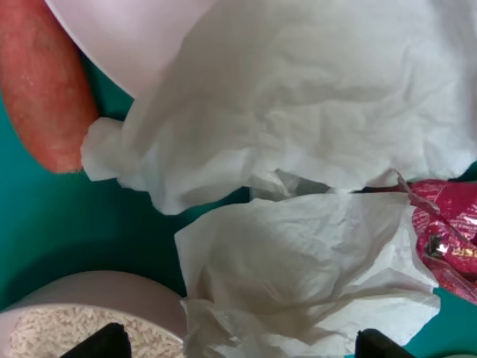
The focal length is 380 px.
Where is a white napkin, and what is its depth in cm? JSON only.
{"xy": [305, 273], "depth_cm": 12.7}
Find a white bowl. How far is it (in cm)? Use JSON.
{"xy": [128, 33], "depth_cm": 13.3}
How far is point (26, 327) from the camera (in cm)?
17.0
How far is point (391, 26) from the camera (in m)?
0.10
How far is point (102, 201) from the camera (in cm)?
16.4
